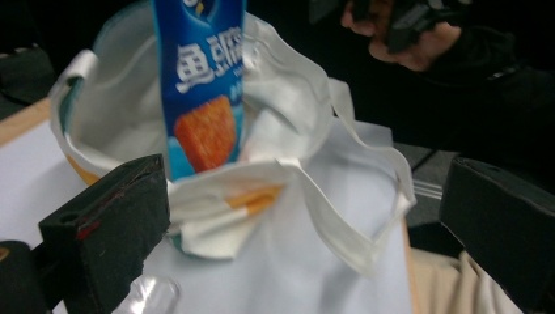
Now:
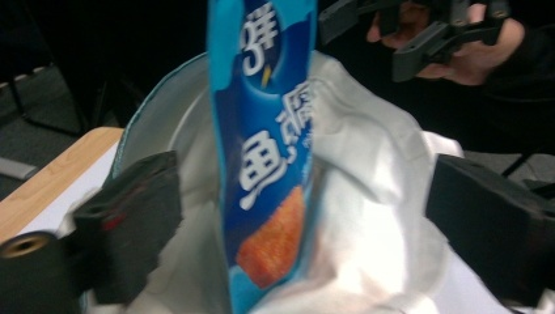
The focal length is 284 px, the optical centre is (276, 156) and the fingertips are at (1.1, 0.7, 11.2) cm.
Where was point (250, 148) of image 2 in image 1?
[185, 54]
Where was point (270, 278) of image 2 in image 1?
[203, 164]
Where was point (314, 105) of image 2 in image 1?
[255, 60]
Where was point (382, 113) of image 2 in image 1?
[305, 68]
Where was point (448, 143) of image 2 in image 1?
[342, 86]
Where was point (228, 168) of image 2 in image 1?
[164, 56]
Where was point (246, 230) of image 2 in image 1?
[181, 109]
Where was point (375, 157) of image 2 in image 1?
[297, 100]
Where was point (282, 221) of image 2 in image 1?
[210, 116]
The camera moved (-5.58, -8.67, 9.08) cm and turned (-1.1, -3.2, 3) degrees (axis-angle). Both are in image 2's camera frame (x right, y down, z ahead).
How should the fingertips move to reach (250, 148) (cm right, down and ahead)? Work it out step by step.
Same point in image 1: (185, 54)
Lens distortion: small
With the camera's turn undone = (185, 54) rotated by (1.1, 3.2, -3) degrees = (196, 54)
Parallax in y = 54 − 148 = -94 px
Pixels from centre = 54 − 156 = -102 px
Depth = (focal length × move down − pixels from centre × move ahead) ÷ parallax = (284 × (-8.67) − (-102) × 9.08) ÷ (-94) = (-2462.28 − (-926.16)) ÷ (-94) = -1536.12 ÷ (-94) = 16.3 cm
Right of the camera = (x − centre x) × depth ÷ focal length = (250 − 276) × 16.3 ÷ 284 = -1.5 cm
Down from the camera = (y − centre y) × depth ÷ focal length = (148 − 156) × 16.3 ÷ 284 = -0.5 cm
Offset = (right, down, depth) − fingertips = (-1.5, -0.5, 16.3) − (1.1, 0.7, 11.2) = (-2.6, -1.2, 5.1) cm
Between the fingers? no
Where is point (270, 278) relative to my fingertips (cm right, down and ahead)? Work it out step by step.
Same point in image 1: (203, 164)
Lens distortion: small
With the camera's turn undone = (203, 164) rotated by (1.1, 3.2, -3) degrees = (220, 162)
Parallax in y = 162 − 278 = -116 px
Pixels from centre = 162 − 156 = 6 px
Depth = (focal length × move down − pixels from centre × move ahead) ÷ parallax = (284 × (-8.67) − 6 × 9.08) ÷ (-116) = (-2462.28 − 54.48) ÷ (-116) = -2516.76 ÷ (-116) = 21.7 cm
Right of the camera = (x − centre x) × depth ÷ focal length = (270 − 276) × 21.7 ÷ 284 = -0.5 cm
Down from the camera = (y − centre y) × depth ÷ focal length = (278 − 156) × 21.7 ÷ 284 = 9.3 cm
Offset = (right, down, depth) − fingertips = (-0.5, 9.3, 21.7) − (1.1, 0.7, 11.2) = (-1.6, 8.6, 10.5) cm
Between the fingers? no
